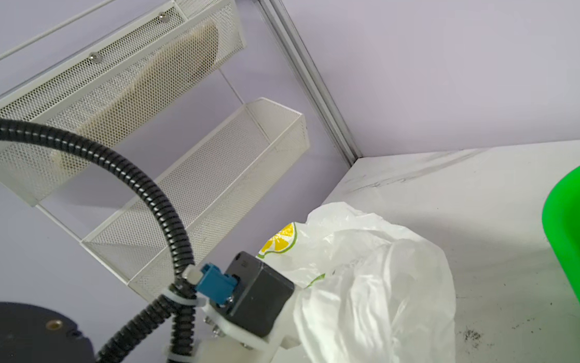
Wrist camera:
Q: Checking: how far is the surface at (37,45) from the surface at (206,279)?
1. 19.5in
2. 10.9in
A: 1
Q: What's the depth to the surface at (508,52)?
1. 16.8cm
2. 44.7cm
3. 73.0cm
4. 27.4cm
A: 2
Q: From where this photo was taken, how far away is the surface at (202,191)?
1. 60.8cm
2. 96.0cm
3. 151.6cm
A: 1
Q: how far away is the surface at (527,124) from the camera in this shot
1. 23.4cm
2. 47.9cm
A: 2
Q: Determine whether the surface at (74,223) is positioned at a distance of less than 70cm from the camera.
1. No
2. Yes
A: 2
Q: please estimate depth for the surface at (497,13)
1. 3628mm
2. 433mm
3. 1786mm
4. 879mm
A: 2
